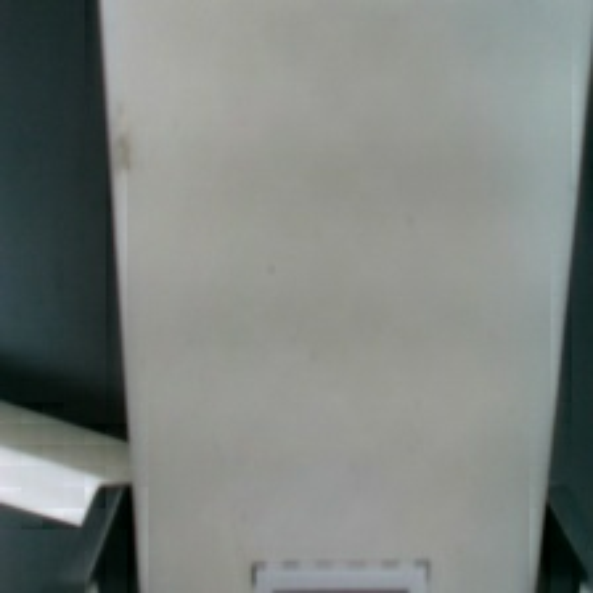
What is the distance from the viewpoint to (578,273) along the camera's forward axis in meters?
0.287

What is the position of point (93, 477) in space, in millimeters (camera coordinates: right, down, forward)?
(-117, 59, 237)

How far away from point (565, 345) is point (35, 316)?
0.351 metres

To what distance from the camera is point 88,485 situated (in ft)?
0.767

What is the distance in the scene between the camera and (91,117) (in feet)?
0.810

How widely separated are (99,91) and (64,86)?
19mm

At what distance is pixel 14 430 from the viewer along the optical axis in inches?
9.64

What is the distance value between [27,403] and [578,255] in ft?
1.200

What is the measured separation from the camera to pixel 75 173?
0.821ft

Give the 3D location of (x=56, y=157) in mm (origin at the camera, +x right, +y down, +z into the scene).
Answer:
(-144, -45, 248)

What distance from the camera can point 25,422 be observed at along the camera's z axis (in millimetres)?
251

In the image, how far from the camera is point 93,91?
245mm

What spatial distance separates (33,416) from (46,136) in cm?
9.7

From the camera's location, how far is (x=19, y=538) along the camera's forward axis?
276 millimetres

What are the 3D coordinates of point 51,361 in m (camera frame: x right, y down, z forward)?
(-0.156, 0.025, 0.264)

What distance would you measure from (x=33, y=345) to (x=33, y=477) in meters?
0.051

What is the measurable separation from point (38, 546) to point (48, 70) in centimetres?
17.3

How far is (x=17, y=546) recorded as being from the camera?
276 mm
